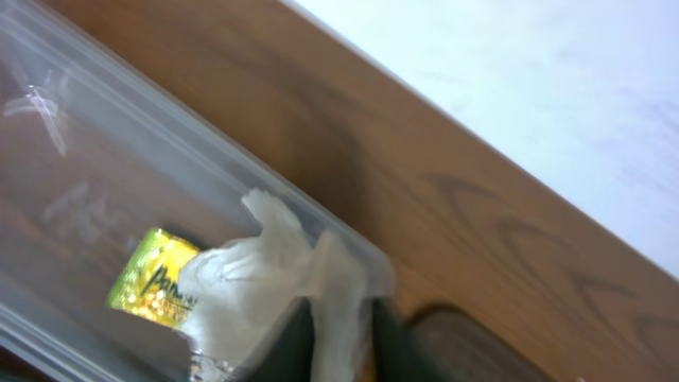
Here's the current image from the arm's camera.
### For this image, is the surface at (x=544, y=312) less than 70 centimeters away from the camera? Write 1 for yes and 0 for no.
1

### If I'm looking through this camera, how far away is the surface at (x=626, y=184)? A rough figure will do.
39 centimeters.

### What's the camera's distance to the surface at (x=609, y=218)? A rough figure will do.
44 centimeters.

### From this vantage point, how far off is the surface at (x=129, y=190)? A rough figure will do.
27 centimeters.

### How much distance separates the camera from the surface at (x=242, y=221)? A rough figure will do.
29 centimeters.

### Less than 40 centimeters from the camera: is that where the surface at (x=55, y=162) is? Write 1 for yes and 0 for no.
1

